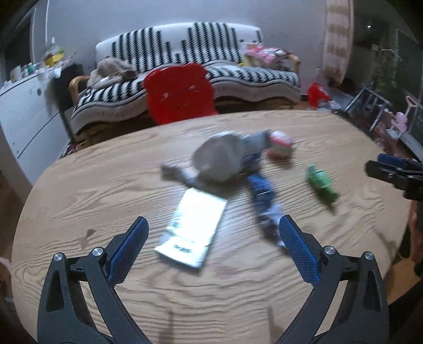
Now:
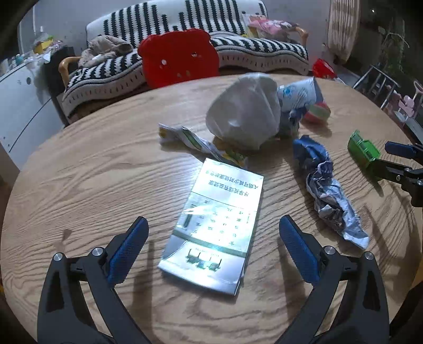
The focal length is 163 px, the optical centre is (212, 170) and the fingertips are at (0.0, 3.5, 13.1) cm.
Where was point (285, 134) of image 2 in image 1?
[247, 170]
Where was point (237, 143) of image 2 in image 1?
[212, 177]
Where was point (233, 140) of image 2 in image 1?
[209, 175]
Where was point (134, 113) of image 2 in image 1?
[140, 147]
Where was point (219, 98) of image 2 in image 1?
[198, 150]
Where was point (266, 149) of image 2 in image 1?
[234, 181]
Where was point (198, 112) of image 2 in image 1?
[189, 151]
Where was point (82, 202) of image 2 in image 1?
[103, 211]
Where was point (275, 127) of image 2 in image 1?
[236, 168]
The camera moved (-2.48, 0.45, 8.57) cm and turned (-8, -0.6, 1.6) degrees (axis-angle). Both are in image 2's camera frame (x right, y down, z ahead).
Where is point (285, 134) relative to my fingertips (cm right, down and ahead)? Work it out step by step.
Match in image 1: (247, 170)
Lens distortion: too large to triangulate
Depth by eye ≈ 17.9 cm
Right of the camera ≈ 8.9 cm
Down from the camera ≈ -4.5 cm
Offset = (right, down, depth) − fingertips = (8.9, -4.5, 17.9) − (0.0, 3.5, 13.1) = (8.9, -8.0, 4.8) cm
Between the fingers? no
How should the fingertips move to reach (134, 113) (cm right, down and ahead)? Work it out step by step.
Match in image 1: (140, 147)
Lens distortion: too large to triangulate
Depth by eye ≈ 24.9 cm
Right of the camera ≈ -13.5 cm
Down from the camera ≈ -10.0 cm
Offset = (right, down, depth) − fingertips = (-13.5, -10.0, 24.9) − (0.0, 3.5, 13.1) = (-13.5, -13.5, 11.8) cm
Between the fingers? no
